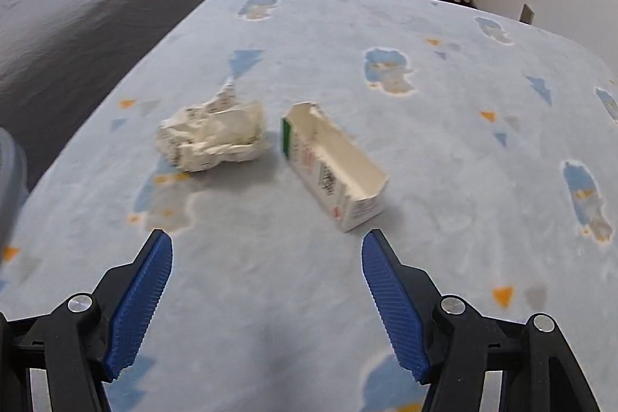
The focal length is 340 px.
Determine whether the crumpled paper is narrower than 10 centimeters. yes
I need the actual distance from the crumpled paper near [209, 136] to the grey basket near [7, 179], not the on-screen one. 18.6 centimeters
depth from camera for the patterned blue bench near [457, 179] 22.1 centimeters
